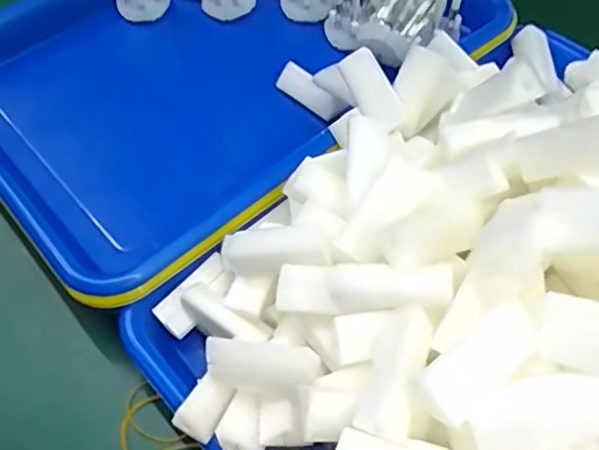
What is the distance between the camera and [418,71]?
0.34 meters

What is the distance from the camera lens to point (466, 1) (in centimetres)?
41.5

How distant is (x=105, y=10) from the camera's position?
1.491 feet

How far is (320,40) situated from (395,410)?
299 millimetres

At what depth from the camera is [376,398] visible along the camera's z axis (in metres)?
0.21

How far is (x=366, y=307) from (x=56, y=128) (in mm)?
266

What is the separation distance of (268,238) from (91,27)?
26.8 cm

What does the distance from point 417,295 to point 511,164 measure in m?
0.07

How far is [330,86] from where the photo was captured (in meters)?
0.38

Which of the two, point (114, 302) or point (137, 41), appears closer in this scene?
point (114, 302)

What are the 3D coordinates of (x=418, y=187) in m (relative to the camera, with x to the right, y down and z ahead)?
(0.046, -0.015, 0.258)

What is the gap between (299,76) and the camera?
40.0cm

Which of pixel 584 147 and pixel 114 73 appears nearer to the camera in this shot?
pixel 584 147

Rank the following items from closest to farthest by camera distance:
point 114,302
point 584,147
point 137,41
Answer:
1. point 584,147
2. point 114,302
3. point 137,41

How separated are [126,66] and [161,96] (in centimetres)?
3.7

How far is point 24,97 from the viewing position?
412mm

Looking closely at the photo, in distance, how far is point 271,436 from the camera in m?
0.25

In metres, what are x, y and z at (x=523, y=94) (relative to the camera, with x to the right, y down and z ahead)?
(0.092, -0.054, 0.273)

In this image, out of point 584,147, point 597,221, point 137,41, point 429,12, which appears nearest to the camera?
point 597,221

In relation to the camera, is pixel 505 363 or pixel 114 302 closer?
pixel 505 363

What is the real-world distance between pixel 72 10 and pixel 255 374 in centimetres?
32.7

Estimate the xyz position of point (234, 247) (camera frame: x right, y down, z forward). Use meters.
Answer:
(-0.030, 0.010, 0.280)

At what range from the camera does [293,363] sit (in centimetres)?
24.6
